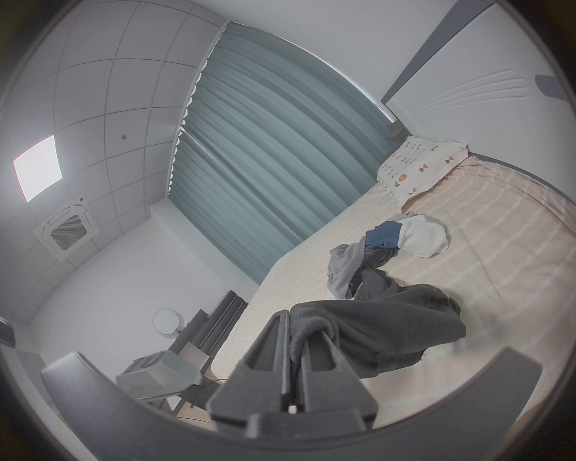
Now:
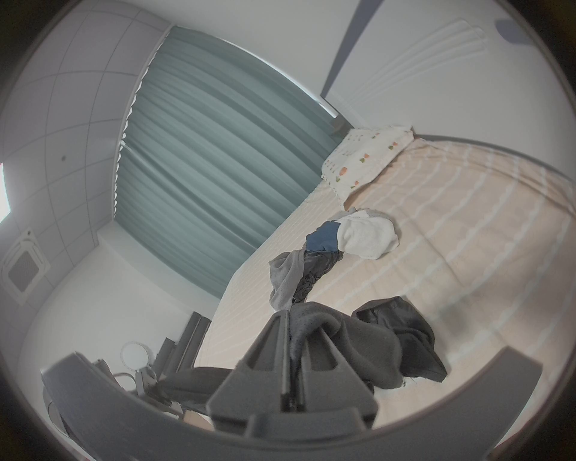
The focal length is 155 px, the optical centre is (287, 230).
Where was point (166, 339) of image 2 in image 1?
[200, 311]
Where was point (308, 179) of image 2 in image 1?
[361, 179]
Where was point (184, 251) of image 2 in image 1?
[231, 233]
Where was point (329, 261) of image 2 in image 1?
[385, 256]
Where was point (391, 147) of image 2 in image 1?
[447, 161]
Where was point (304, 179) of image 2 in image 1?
[357, 179]
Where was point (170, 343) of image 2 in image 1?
[203, 315]
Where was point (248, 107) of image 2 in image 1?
[309, 105]
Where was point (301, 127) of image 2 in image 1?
[359, 128]
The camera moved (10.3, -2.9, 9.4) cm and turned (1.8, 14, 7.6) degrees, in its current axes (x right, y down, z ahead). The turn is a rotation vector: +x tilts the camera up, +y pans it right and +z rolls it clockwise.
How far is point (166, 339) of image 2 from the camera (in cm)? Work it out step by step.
Same point in image 1: (200, 311)
Lens distortion: too large to triangulate
Depth ≈ 169.8 cm
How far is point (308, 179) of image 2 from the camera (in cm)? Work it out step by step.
Same point in image 1: (361, 179)
Lens distortion: too large to triangulate
Depth ≈ 153.2 cm
